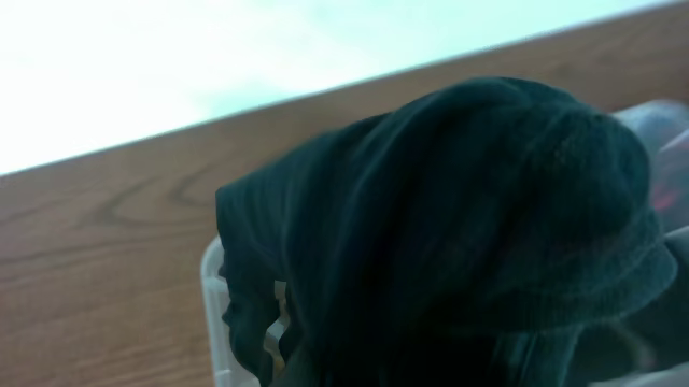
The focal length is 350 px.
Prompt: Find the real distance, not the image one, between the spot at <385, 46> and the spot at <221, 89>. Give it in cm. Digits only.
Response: 21.3

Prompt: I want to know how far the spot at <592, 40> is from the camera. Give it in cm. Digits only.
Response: 51.8

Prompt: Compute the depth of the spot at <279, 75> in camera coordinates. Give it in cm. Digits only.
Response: 43.0

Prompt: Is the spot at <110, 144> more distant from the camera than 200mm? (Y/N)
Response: Y.

